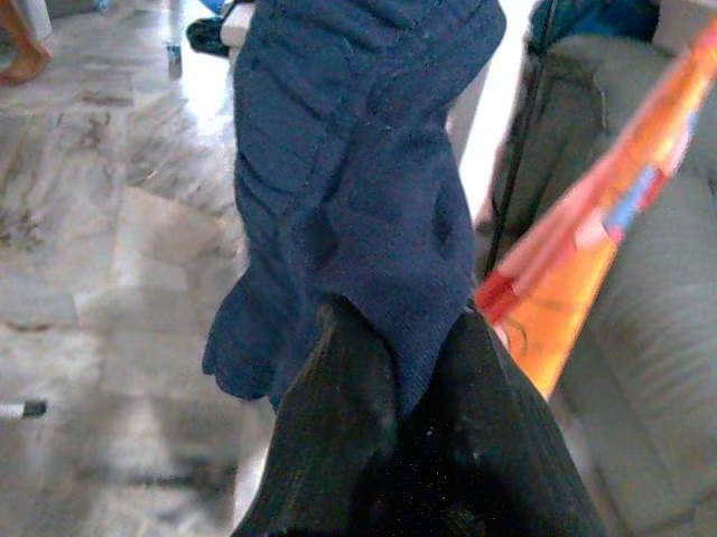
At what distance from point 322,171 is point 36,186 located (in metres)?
1.410

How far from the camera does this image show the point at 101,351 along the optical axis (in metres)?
0.897

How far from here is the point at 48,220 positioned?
3.724ft

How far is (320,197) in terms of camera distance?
11.4cm

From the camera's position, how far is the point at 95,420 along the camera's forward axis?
80.6 centimetres

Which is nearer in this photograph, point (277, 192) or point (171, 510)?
point (277, 192)

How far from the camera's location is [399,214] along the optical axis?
91mm

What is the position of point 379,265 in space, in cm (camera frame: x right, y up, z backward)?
(0.3, 0.0, -7.6)

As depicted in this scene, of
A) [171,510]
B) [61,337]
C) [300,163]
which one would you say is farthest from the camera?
[61,337]

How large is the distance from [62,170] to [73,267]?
0.415 meters

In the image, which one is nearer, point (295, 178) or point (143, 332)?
point (295, 178)

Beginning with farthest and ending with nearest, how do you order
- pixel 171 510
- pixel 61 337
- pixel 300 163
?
pixel 61 337 → pixel 171 510 → pixel 300 163

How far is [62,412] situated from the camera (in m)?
0.809

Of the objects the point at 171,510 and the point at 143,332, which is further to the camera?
the point at 143,332

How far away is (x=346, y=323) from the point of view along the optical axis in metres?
0.066

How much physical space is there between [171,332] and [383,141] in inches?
37.23

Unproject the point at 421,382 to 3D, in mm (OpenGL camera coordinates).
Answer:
(9, -17, -65)

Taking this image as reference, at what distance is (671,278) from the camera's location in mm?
663

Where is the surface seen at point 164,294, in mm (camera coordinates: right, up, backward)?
(-432, -66, -1015)

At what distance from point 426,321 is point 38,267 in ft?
3.937

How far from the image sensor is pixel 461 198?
0.328 ft

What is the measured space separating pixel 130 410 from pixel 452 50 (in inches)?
35.29
